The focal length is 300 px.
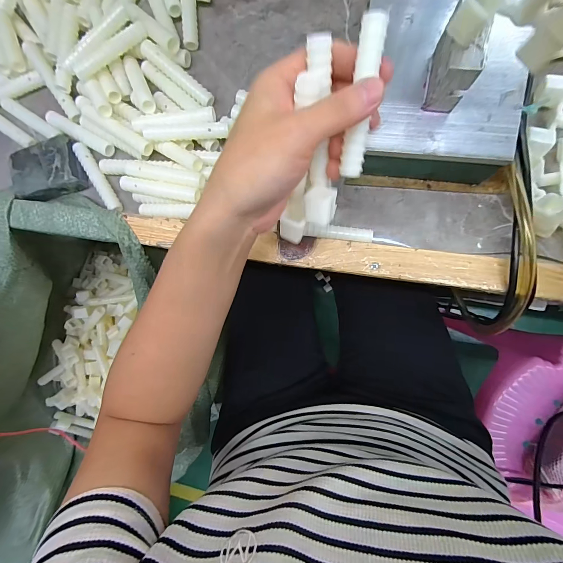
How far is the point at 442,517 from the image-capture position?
0.206m

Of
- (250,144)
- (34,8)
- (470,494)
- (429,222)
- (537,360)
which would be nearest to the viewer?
(250,144)

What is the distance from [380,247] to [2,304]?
17.49 inches

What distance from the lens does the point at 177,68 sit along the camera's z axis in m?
0.307

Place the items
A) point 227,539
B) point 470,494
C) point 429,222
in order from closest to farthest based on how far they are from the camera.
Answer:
point 227,539, point 470,494, point 429,222

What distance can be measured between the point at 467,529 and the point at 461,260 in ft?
0.647

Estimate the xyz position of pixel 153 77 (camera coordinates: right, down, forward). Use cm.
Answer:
(-12.8, -20.2, 31.6)

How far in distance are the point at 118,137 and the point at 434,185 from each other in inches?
12.20

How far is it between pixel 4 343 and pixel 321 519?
0.466 m

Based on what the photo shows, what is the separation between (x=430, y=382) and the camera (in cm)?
39.9

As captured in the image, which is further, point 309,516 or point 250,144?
point 309,516

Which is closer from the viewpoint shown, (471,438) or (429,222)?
(429,222)

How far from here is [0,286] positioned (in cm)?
34.6

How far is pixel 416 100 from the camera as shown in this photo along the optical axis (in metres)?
0.249

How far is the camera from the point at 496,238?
0.906 ft

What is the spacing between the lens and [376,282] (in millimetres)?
462

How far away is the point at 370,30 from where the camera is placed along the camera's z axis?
173 millimetres

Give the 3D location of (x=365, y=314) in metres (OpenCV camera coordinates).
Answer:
(0.128, 0.052, 0.462)

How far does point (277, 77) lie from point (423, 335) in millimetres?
366

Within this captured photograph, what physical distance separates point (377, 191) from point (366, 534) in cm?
27.9

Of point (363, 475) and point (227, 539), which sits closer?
point (227, 539)

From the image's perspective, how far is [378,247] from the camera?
273 mm

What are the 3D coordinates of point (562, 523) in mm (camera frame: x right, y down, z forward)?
(456, 395, 480)
